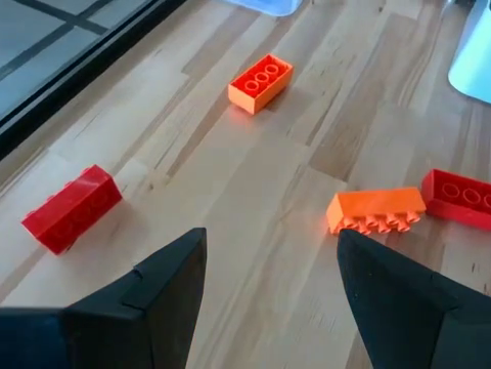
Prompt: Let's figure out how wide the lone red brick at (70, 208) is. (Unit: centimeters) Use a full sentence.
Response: The lone red brick at (70, 208) measures 3.3 centimeters across.

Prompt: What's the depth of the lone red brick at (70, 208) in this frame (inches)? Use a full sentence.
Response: The estimated depth of the lone red brick at (70, 208) from the camera is 9.0 inches.

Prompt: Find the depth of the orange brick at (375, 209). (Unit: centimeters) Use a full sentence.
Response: Relative to the camera, the orange brick at (375, 209) sits at a depth of 23.8 centimeters.

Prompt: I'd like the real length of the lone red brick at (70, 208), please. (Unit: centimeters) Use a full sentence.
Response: At its longest, the lone red brick at (70, 208) measures roughly 6.3 centimeters.

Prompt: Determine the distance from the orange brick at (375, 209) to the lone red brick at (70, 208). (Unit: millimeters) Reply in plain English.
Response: Straight-line distance, the orange brick at (375, 209) to the lone red brick at (70, 208): 216 millimeters.

